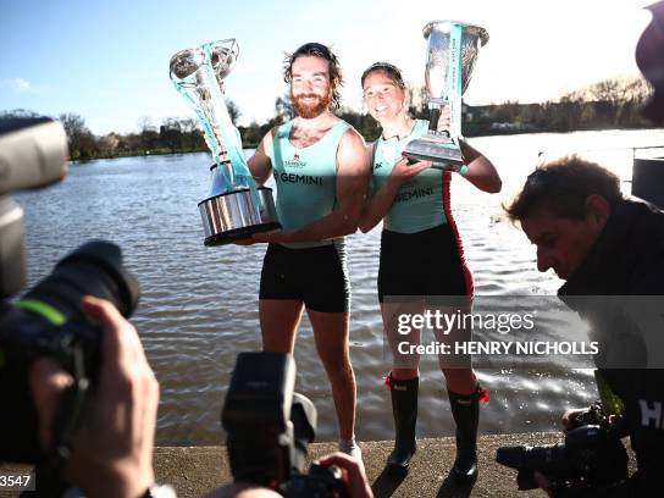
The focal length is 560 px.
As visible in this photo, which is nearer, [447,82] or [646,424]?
[646,424]

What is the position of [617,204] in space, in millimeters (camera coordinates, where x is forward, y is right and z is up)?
(1697, 856, 134)

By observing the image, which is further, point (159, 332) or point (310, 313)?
point (159, 332)

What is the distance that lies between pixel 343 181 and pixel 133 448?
2.03 meters

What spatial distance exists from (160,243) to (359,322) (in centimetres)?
638

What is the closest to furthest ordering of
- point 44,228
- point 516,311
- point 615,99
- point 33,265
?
1. point 516,311
2. point 33,265
3. point 44,228
4. point 615,99

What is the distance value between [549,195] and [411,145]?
776mm

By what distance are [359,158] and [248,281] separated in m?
5.29

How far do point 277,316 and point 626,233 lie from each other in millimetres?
1712

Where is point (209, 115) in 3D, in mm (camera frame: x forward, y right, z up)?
(2736, -607, 661)

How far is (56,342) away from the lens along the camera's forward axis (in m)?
0.76

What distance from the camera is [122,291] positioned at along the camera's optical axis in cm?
103

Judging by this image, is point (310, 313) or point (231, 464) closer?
point (231, 464)

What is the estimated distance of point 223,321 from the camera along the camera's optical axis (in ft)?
20.1

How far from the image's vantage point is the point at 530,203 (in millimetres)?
1874

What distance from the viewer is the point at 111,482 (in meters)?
0.84

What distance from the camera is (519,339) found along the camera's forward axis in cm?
506

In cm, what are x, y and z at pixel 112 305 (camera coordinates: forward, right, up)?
(98, -39, -10)

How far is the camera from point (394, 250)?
9.44 ft

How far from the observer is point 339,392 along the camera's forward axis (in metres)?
2.90

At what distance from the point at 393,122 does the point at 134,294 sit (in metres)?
2.13

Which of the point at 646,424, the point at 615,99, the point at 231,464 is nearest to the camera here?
the point at 231,464

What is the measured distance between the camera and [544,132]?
6239 centimetres
